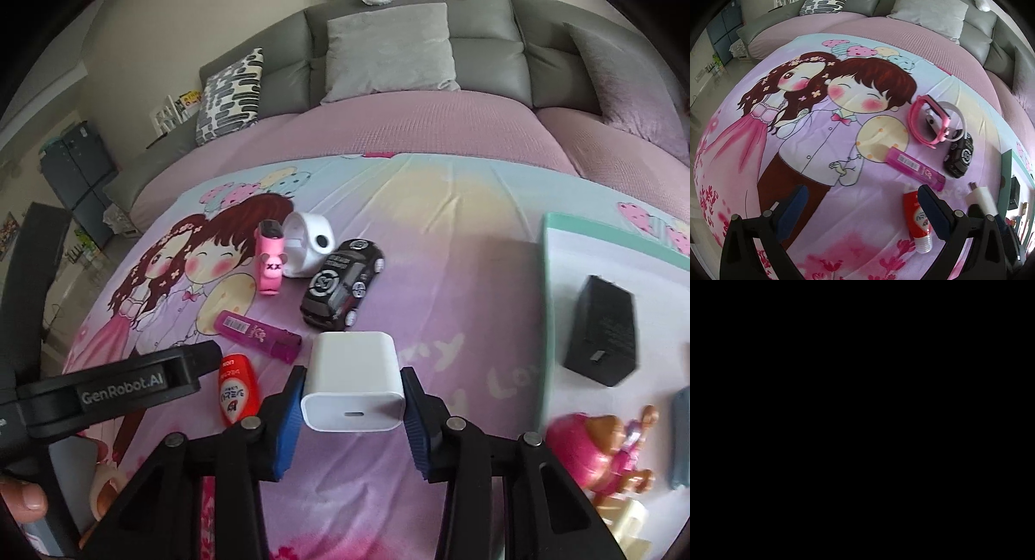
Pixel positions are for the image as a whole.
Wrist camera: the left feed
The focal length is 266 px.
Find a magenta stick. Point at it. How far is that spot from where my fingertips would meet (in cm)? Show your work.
Where the fingertips would meet: pixel (352, 376), depth ≈ 12.9 cm
Magenta stick: pixel (259, 336), depth ≈ 17.3 cm
Forward = object depth - fingertip depth = 17.3 - 12.9 = 4.4 cm
Right of the fingertips ≈ -6.3 cm
Down from the fingertips ≈ -1.4 cm
Total distance = sqrt(forward^2 + right^2 + down^2) = sqrt(4.4^2 + (-6.3)^2 + (-1.4)^2) = 7.8 cm
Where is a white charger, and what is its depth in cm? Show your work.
Position in the image: (354, 382)
Edges: (305, 382), (402, 382)
Size in the image = 402 - 305 = 97 px
Actual size ≈ 3.9 cm
Distance = focal length * actual size / size in the image = 266 * 3.9 / 97 = 10.7 cm
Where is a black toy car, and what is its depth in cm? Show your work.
Position in the image: (343, 283)
Edges: (318, 271), (364, 296)
Size in the image = sqrt((364 - 318)^2 + (296 - 271)^2) = 52 px
Actual size ≈ 3.4 cm
Distance = focal length * actual size / size in the image = 266 * 3.4 / 52 = 17.4 cm
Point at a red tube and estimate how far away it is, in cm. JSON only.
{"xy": [237, 388], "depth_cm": 14.2}
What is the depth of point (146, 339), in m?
0.217
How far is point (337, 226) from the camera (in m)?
0.226
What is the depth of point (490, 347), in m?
0.133
